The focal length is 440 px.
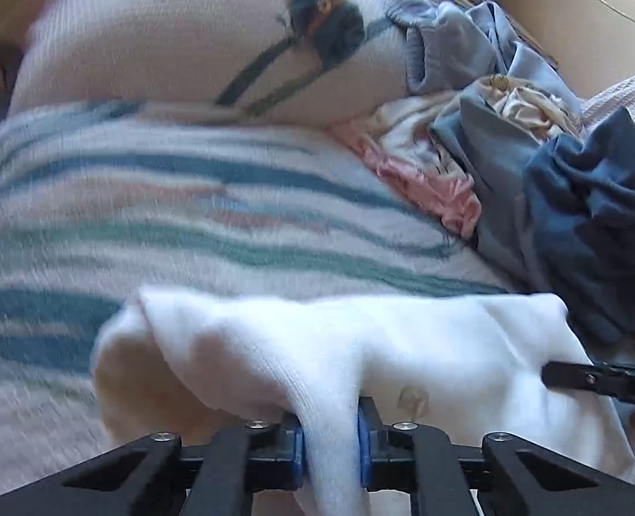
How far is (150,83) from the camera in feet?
1.079

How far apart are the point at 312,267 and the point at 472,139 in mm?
221

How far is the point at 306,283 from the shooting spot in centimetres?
27.9

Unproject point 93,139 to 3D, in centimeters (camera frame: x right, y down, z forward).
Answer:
(-15.6, -8.6, 27.0)

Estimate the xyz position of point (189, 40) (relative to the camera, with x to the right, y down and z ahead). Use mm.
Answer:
(-112, -193, 339)

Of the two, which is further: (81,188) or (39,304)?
(81,188)

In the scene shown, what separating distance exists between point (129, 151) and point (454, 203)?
0.922 feet

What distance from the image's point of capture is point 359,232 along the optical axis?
1.093 feet

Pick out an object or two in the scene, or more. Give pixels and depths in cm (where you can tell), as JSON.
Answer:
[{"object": "striped bedspread", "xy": [179, 217], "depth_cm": 25.8}, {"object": "white sock", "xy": [401, 345]}]

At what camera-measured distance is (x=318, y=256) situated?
29.7cm

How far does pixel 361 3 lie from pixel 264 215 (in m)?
0.359

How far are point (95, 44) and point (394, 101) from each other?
0.300 m

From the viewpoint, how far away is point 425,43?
42.9 cm

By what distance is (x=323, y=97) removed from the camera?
40.3cm

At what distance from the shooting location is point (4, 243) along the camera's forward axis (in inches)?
8.05

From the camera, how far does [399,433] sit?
3.76 inches

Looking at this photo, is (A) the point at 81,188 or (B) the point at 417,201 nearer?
(A) the point at 81,188

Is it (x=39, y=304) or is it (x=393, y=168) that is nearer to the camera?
(x=39, y=304)
